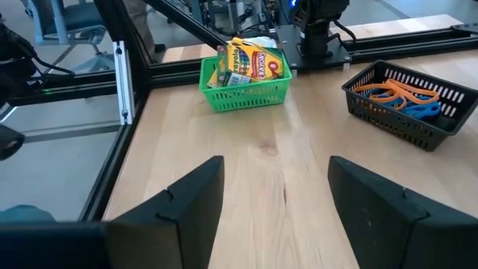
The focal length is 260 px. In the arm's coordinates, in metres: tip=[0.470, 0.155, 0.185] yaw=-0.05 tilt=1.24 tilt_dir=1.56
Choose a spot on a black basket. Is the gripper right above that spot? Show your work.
Black basket: at (421, 132)
Going straight down, the gripper lands: below the image
Error right in the image ≈ 0.188 m
Error up in the image ≈ 0.181 m
Image right, in the arm's axes = (cos(yaw), sin(yaw)) = (cos(-0.05), sin(-0.05)) = (0.999, -0.050)
Image up, in the arm's axes = (-sin(yaw), cos(yaw)) = (0.050, 0.999)
Move = error right × image right + error up × image up = 0.188 × (0.999, -0.050) + 0.181 × (0.050, 0.999) = (0.197, 0.171) m
Goal = tip + move = (0.470, 0.155) + (0.197, 0.171) = (0.667, 0.326) m
Distance to move = √(0.197² + 0.171²) = 0.261 m
Lined up (within 0.02 m)? 0.261 ≥ 0.02, so no
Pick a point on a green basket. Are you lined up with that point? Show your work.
Green basket: at (262, 93)
Going straight down, the gripper lands: below the image
Error right in the image ≈ -0.018 m
Error up in the image ≈ 0.297 m
Image right, in the arm's axes = (cos(yaw), sin(yaw)) = (cos(-0.05), sin(-0.05)) = (0.999, -0.050)
Image up, in the arm's axes = (-sin(yaw), cos(yaw)) = (0.050, 0.999)
Move = error right × image right + error up × image up = -0.018 × (0.999, -0.050) + 0.297 × (0.050, 0.999) = (-0.003, 0.298) m
Goal = tip + move = (0.470, 0.155) + (-0.003, 0.298) = (0.467, 0.453) m
Distance to move = √((-0.003)² + 0.298²) = 0.298 m
Lined up (within 0.02 m)? 0.298 ≥ 0.02, so no
